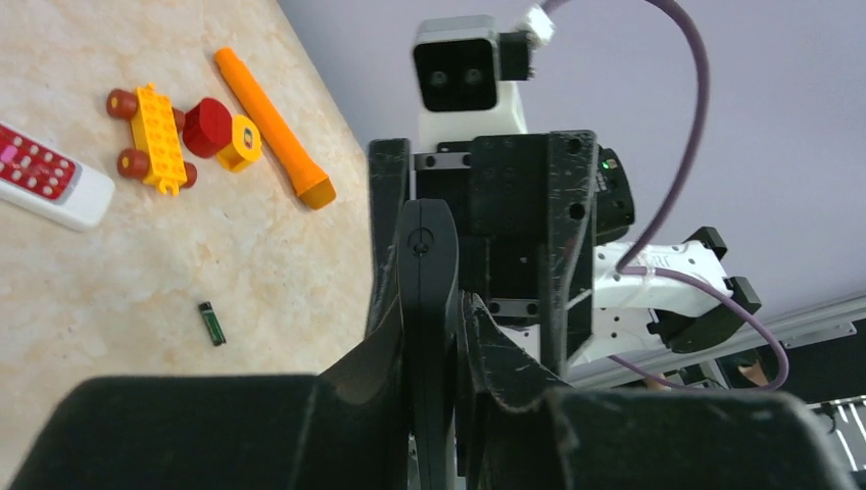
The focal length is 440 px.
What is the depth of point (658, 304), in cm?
42.5
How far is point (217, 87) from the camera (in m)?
0.552
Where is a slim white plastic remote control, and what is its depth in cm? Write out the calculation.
Pixel: (49, 184)
Endpoints: (31, 212), (59, 153)
Size in pixels = √((59 − 31)² + (212 − 153)²) = 65 px
Physical size ≈ 5.1 cm
Distance from the camera = focal length × physical size ÷ size in pixels = 440 × 5.1 ÷ 65 = 34.5 cm
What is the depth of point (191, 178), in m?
0.432
